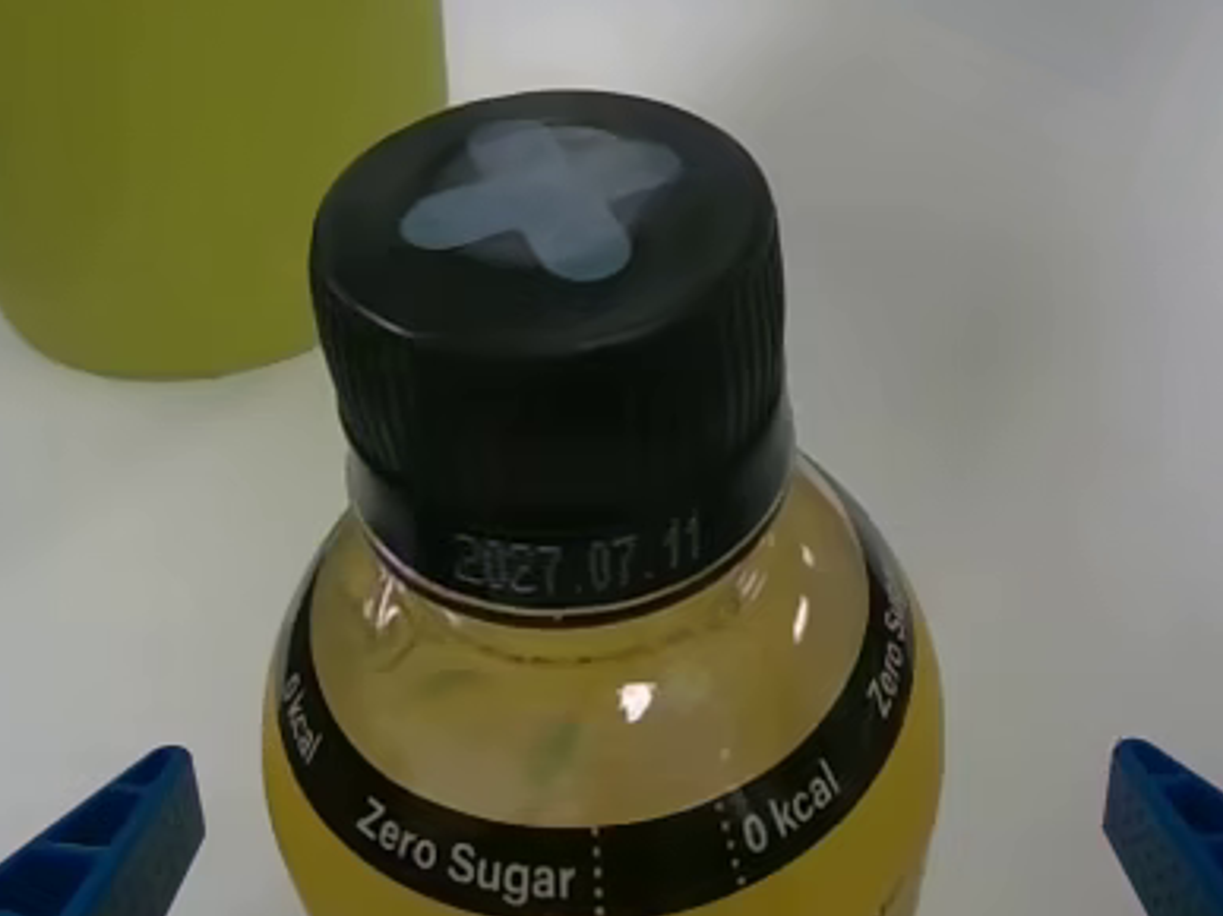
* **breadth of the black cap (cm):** 2.8
